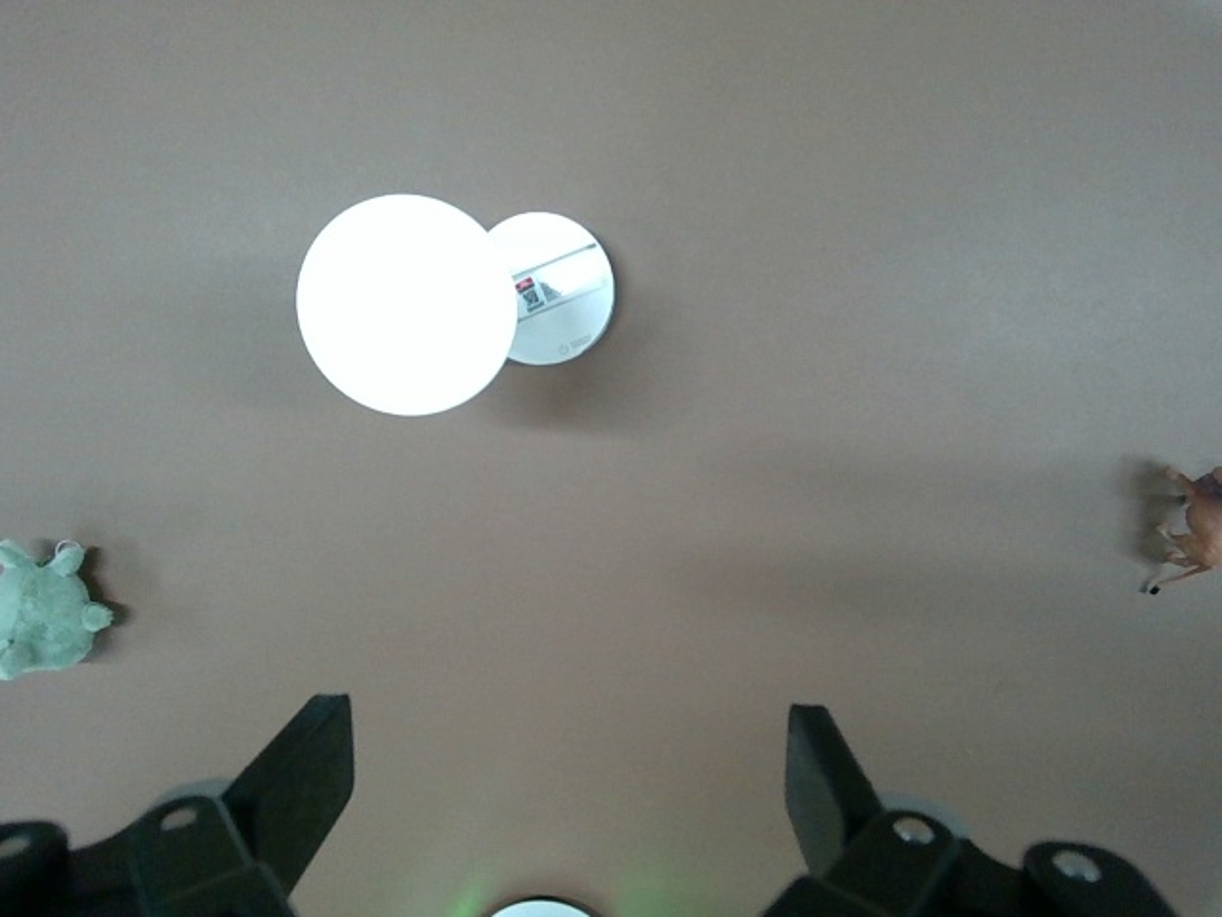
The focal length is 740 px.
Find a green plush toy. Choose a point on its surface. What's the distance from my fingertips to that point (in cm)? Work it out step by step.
Where the fingertips would meet: at (570, 746), depth ≈ 16.4 cm
Green plush toy: at (42, 612), depth ≈ 62.7 cm
Forward = object depth - fingertip depth = 62.7 - 16.4 = 46.3 cm
Right of the fingertips ≈ -48.1 cm
Down from the fingertips ≈ 6.2 cm
Total distance = sqrt(forward^2 + right^2 + down^2) = sqrt(46.3^2 + (-48.1)^2 + 6.2^2) = 67.1 cm
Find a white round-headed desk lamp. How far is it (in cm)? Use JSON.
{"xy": [405, 306], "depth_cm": 39.8}
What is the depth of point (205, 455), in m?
0.64
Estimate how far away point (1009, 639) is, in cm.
65.3
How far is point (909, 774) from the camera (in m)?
0.68
